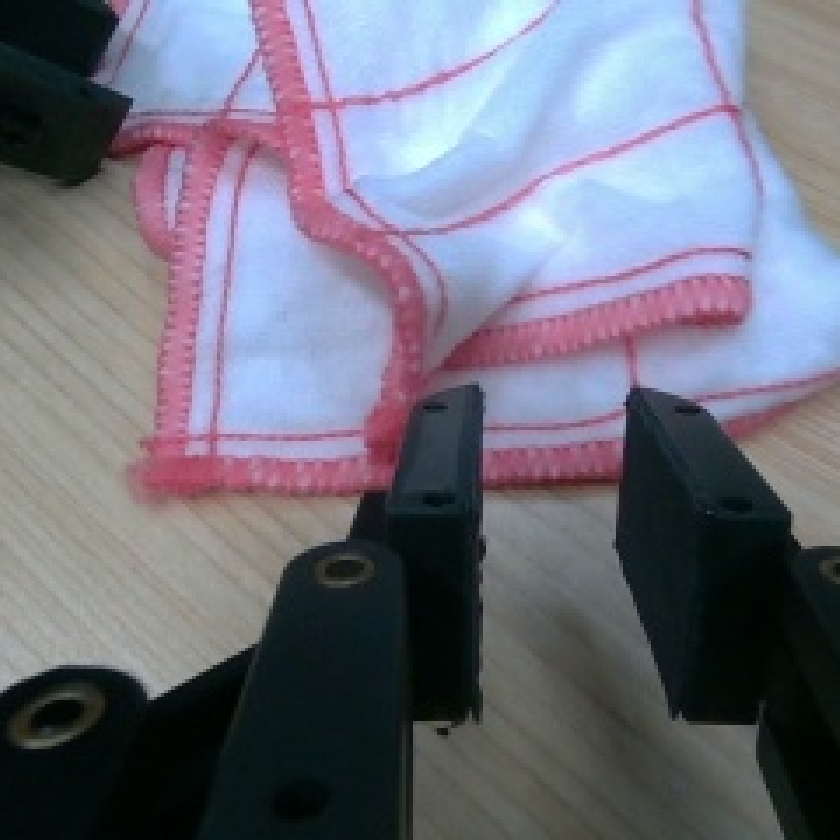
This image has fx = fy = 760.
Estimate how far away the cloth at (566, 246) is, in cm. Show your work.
Actual span ≈ 13.4 cm
Edge pixels: (152, 246), (827, 246)
Apparent span = 827 − 152 = 675 px
Depth = focal length × actual span / apparent span = 760 × 13.4 / 675 = 15.1 cm
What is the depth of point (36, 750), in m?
0.054
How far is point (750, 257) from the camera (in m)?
0.135
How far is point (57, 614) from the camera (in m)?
0.128
